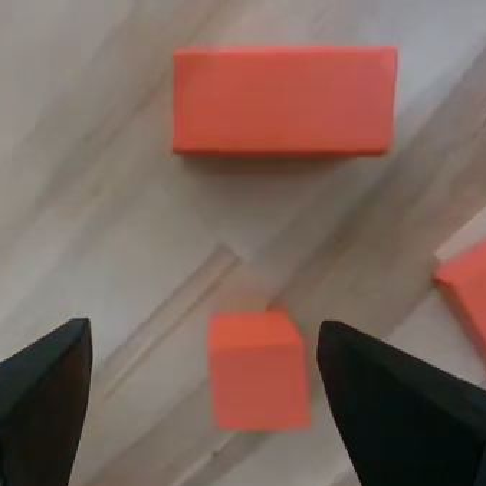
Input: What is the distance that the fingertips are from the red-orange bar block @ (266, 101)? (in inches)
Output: 2.6 inches.
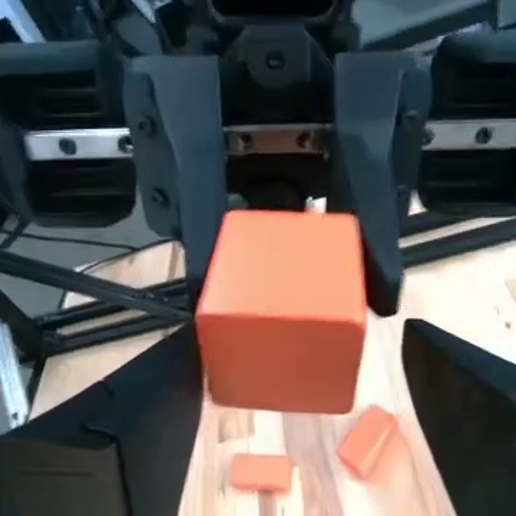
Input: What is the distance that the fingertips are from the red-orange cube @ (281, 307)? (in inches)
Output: 1.1 inches.
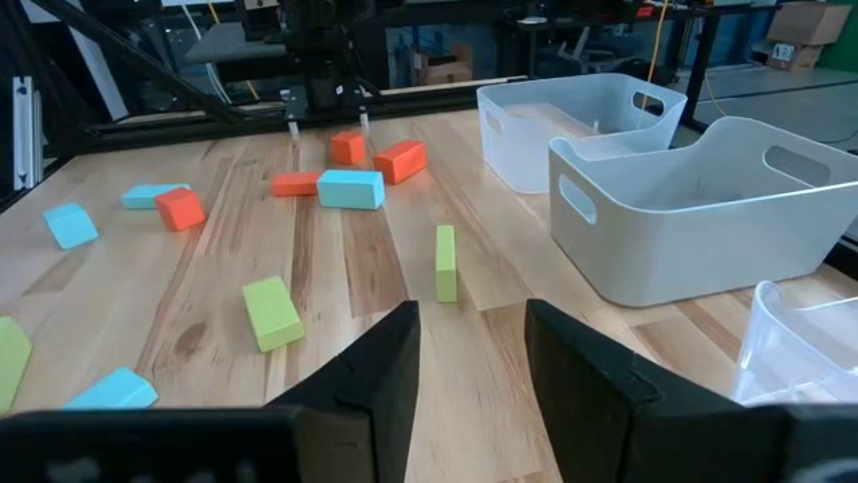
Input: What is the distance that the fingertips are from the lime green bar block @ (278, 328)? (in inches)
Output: 8.4 inches.
